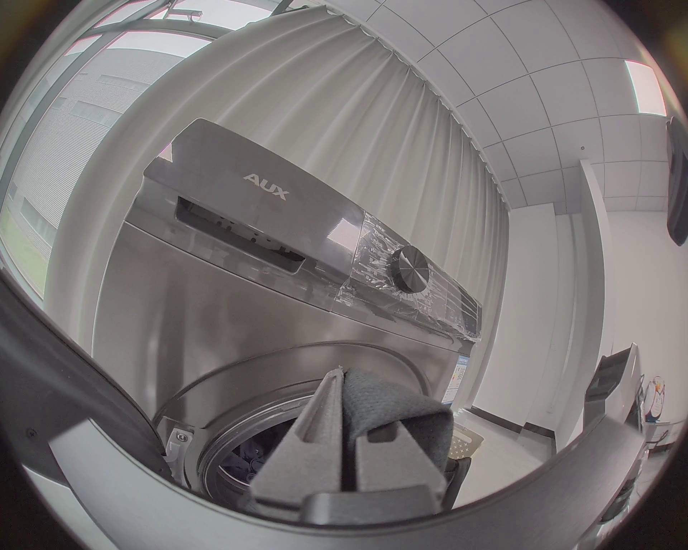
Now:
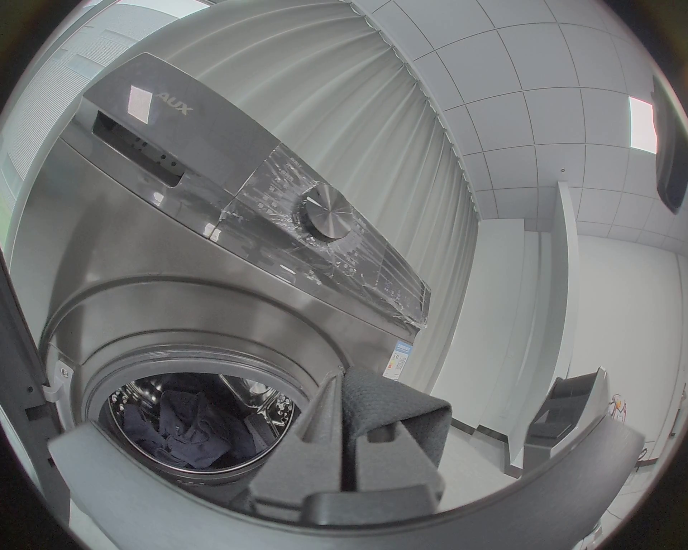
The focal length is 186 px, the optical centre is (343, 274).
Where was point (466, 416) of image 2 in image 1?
[514, 414]
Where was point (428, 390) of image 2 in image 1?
[473, 392]
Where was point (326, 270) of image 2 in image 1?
[412, 314]
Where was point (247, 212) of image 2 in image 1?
[358, 285]
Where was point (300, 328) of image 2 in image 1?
[392, 361]
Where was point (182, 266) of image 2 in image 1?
[311, 336]
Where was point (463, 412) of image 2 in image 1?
[511, 410]
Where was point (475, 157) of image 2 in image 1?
[495, 148]
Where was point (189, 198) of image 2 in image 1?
[309, 281]
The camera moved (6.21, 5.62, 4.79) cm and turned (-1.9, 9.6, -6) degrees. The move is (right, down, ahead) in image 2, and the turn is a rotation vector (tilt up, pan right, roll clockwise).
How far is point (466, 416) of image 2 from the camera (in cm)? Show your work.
Same point in image 1: (514, 414)
Lens distortion: too large to triangulate
Depth by eye ~ 150.3 cm
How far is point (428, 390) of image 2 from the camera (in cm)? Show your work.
Same point in image 1: (473, 392)
Lens distortion: too large to triangulate
Depth by eye ~ 184.1 cm
